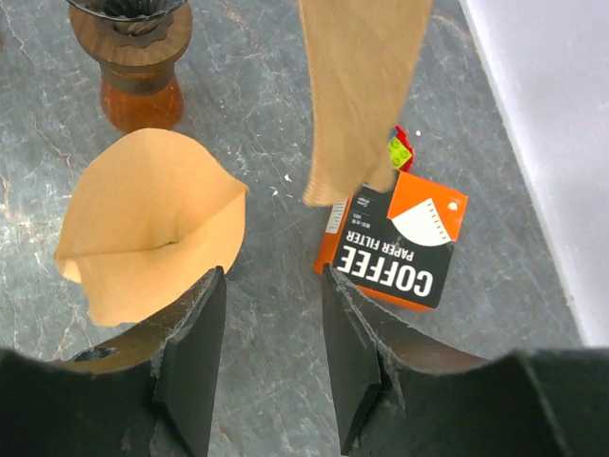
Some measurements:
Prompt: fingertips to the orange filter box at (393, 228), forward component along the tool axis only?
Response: About 0.197 m.

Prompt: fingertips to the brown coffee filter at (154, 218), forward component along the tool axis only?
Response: About 0.106 m.

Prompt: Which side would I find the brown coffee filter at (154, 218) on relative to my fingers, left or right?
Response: Left.

